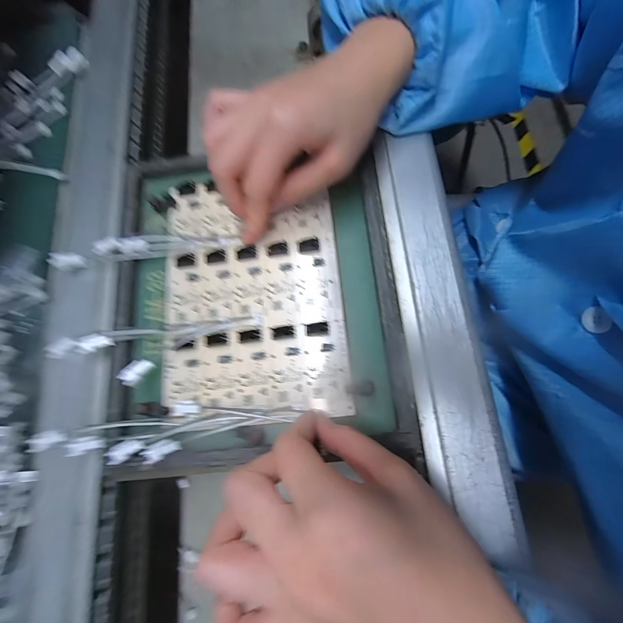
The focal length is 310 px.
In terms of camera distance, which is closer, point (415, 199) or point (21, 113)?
point (415, 199)

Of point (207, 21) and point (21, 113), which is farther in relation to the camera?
point (207, 21)

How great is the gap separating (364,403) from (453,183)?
1.010 meters

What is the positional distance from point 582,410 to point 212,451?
10.57 inches

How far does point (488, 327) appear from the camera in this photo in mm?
375

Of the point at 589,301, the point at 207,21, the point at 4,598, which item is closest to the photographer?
the point at 4,598

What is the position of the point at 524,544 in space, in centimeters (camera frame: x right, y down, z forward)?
(11.9, 13.1, 16.4)

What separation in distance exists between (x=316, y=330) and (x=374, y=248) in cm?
7.3

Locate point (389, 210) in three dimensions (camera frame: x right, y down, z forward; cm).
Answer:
(6.1, -7.7, 23.7)

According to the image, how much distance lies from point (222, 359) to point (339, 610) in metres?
0.151

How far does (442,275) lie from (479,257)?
0.775 ft

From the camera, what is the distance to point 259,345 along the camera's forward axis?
220 millimetres

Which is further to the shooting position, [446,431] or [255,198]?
[255,198]

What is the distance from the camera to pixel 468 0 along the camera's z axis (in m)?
0.204

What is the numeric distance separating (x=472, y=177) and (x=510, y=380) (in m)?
0.838

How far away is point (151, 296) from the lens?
23.9 centimetres

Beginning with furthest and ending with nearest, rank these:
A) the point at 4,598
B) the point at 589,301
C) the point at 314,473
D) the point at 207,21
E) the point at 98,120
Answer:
the point at 207,21, the point at 98,120, the point at 589,301, the point at 4,598, the point at 314,473

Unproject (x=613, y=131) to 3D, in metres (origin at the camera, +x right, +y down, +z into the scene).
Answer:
(0.207, -0.123, 0.209)

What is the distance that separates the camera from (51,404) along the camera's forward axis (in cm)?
22.4

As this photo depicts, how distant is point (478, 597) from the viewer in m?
0.114

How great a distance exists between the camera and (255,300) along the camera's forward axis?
23.0cm

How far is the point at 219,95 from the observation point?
0.714ft

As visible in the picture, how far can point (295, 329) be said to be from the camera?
22.0 cm
